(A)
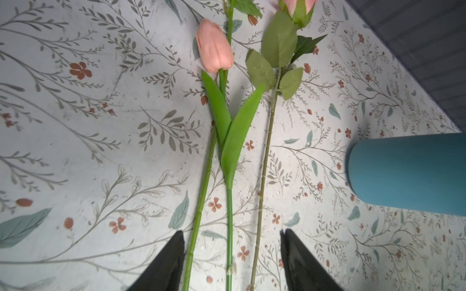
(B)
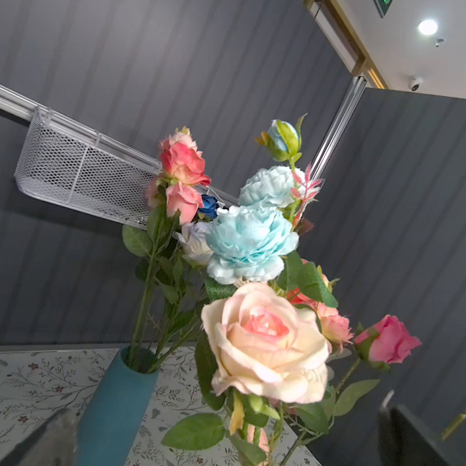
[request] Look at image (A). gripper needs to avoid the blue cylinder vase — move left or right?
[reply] Left
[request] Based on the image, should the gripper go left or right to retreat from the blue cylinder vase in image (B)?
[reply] Right
